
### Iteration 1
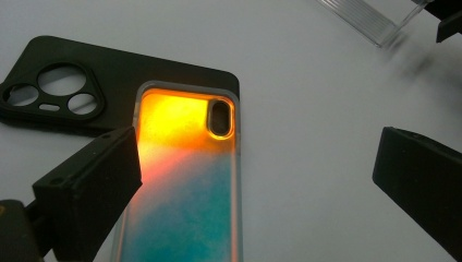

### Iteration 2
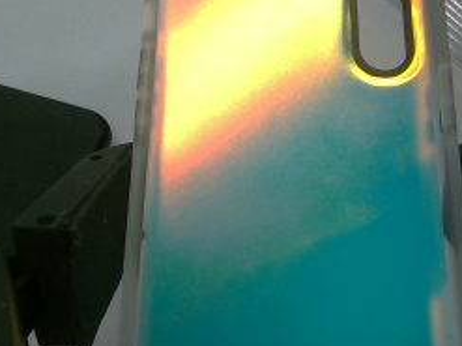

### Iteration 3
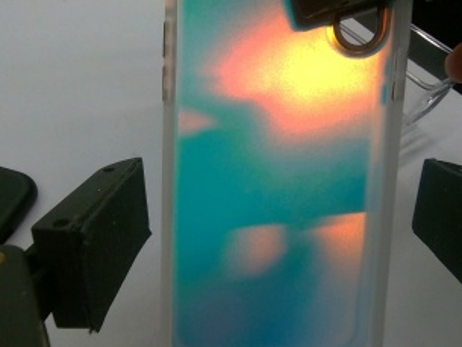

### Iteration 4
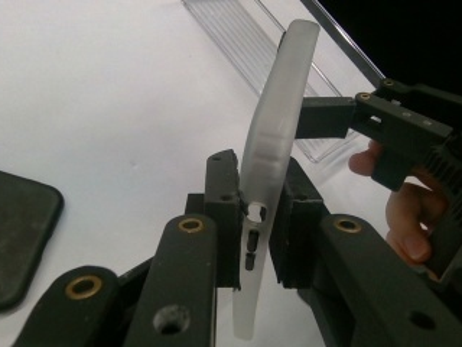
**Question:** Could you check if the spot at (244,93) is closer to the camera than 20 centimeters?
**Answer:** nope

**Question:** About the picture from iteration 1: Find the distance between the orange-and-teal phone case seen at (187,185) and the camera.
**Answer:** approx. 16.2 centimeters

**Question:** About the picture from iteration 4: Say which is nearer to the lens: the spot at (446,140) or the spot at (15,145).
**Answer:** the spot at (446,140)

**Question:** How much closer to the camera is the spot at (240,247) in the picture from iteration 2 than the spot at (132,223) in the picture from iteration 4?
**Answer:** 14.3 centimeters

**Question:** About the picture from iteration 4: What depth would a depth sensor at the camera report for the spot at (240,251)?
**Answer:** approx. 8.5 centimeters

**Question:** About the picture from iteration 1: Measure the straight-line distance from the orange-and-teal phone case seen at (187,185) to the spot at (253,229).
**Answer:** approx. 5.5 centimeters

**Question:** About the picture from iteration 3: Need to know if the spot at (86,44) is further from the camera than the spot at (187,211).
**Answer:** yep

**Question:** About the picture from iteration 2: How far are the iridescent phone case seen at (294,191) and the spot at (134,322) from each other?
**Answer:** approx. 4.0 centimeters

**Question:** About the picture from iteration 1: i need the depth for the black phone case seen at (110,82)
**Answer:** approx. 17.6 centimeters

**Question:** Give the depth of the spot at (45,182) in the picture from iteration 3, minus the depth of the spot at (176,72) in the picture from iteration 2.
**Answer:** 10.0 centimeters

